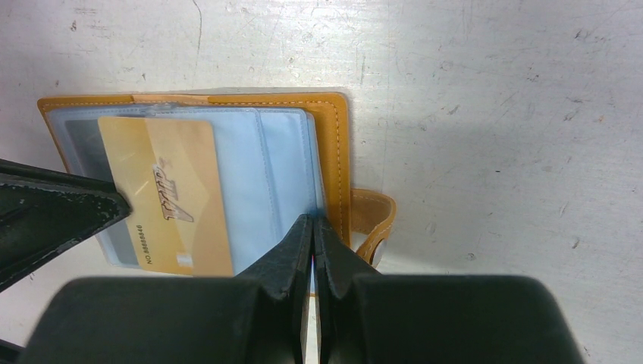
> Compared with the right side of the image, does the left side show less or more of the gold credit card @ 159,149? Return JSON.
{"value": "more"}
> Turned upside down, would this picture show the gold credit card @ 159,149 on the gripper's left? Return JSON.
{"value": "no"}
